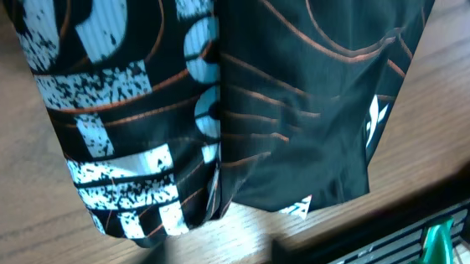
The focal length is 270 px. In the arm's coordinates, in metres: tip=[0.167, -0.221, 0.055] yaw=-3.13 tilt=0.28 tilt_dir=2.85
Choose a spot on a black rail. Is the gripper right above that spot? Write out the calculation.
Black rail: pixel (401, 251)
Going straight down, the gripper lands at: (199, 195)
Offset right in the picture ≈ 0.179 m
Offset up in the picture ≈ -0.114 m
Picture right, in the arm's axes = (cos(yaw), sin(yaw)) = (cos(-3.13), sin(-3.13)) = (-1.000, -0.012)
Picture up, in the arm's axes = (-sin(yaw), cos(yaw)) = (0.012, -1.000)
Move = offset right * picture right + offset up * picture up = 0.179 * (-1.000, -0.012) + (-0.114) * (0.012, -1.000) = (-0.180, 0.112) m
Target = tip + move = (0.167, -0.221) + (-0.180, 0.112) = (-0.013, -0.109) m
Distance to move = sqrt((-0.180)^2 + 0.112^2) = 0.212 m
Lined up (within 0.02 m)? 0.212 >= 0.02, so no
